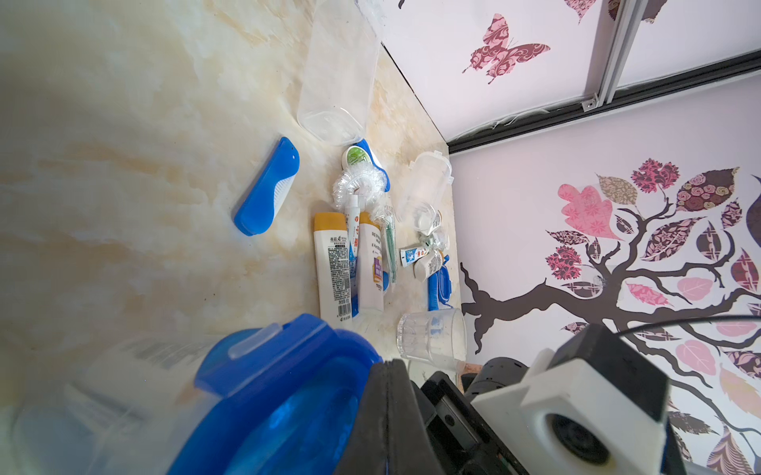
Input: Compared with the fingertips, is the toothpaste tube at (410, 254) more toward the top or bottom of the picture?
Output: top
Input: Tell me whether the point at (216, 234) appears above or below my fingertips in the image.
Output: above
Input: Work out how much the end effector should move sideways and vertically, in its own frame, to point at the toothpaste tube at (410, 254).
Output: right: 4.9 centimetres and down: 16.8 centimetres
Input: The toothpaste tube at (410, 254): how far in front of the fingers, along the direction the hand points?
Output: 34.3 centimetres
